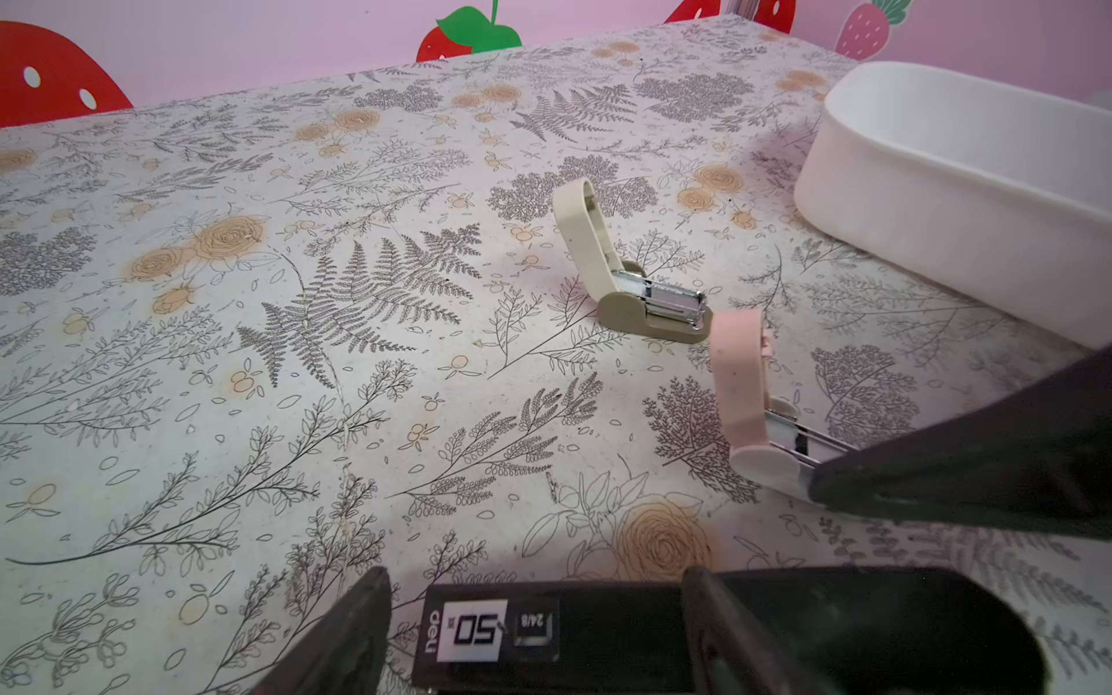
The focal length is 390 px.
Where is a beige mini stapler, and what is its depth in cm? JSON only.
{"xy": [646, 307], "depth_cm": 21.4}
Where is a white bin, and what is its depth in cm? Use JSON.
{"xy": [955, 172], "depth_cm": 20.9}
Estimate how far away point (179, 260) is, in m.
0.246
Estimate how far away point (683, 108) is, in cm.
40.2
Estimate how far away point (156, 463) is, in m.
0.171
